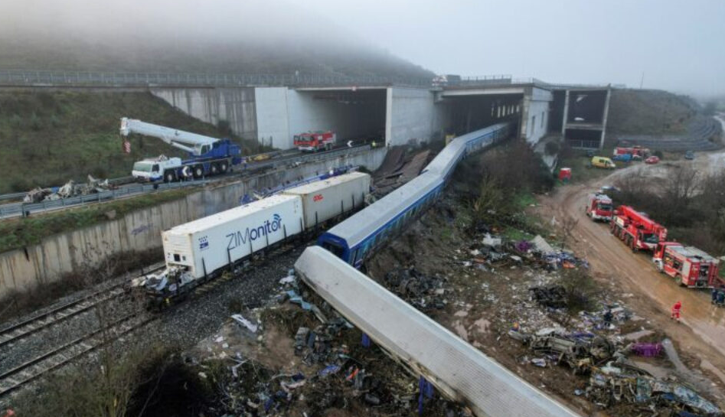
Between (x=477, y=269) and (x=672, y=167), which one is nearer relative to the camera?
(x=477, y=269)

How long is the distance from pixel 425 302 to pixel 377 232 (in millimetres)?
3843

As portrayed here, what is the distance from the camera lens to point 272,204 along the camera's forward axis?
20376mm

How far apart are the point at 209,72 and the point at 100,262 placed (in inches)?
2254

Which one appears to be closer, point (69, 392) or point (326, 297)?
point (69, 392)

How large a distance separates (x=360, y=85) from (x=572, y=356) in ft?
106

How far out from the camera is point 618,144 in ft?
206

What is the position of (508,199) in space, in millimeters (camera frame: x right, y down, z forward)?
(10363, -647, 31508)

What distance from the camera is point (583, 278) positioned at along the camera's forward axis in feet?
60.6

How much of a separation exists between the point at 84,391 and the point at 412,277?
13.8 meters

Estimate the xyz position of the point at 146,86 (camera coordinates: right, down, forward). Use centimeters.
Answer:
(-1800, -1015, 3689)

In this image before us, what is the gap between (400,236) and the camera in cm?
2384

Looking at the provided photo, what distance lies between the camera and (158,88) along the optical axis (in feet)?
122

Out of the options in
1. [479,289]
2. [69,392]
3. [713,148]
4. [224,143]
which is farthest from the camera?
[713,148]

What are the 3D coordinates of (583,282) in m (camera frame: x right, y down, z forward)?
(9.20, 3.09, 18.49)

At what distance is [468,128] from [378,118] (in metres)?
12.4

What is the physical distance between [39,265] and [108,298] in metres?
5.76

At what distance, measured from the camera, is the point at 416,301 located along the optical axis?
59.8 ft

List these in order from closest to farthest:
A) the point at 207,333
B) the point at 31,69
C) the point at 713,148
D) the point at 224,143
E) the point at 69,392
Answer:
the point at 69,392 < the point at 207,333 < the point at 224,143 < the point at 31,69 < the point at 713,148

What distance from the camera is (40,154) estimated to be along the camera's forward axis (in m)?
27.2

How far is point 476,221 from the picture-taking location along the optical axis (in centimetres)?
2689

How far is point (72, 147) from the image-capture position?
95.5 feet

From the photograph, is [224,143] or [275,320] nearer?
[275,320]
